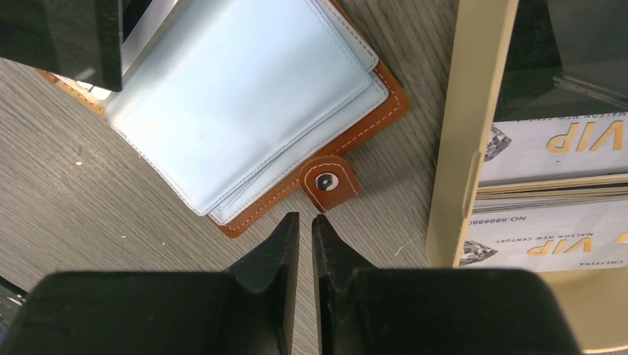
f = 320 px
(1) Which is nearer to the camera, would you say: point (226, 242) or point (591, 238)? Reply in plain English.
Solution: Point (591, 238) is nearer.
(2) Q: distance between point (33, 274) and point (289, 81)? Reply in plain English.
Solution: Around 8.7 inches, point to point.
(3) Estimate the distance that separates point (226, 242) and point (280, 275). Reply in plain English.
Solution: They're about 4.4 inches apart.
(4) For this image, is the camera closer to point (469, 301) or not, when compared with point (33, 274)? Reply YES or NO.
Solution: YES
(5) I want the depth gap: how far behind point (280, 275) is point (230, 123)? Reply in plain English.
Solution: Depth difference is 2.0 inches.
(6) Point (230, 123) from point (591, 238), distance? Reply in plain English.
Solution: Roughly 6.3 inches in a straight line.
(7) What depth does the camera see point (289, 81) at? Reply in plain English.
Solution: About 4.6 inches from the camera.
